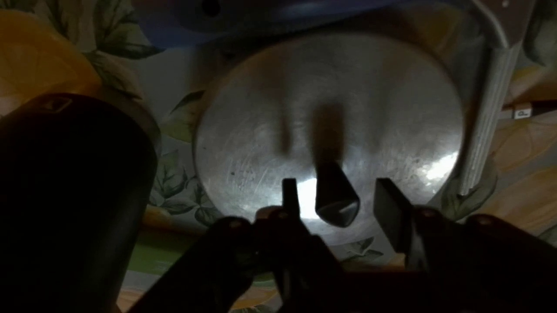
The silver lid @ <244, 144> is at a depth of 0.17 metres.
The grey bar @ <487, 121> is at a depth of 0.18 metres.
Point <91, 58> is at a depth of 0.16 metres.
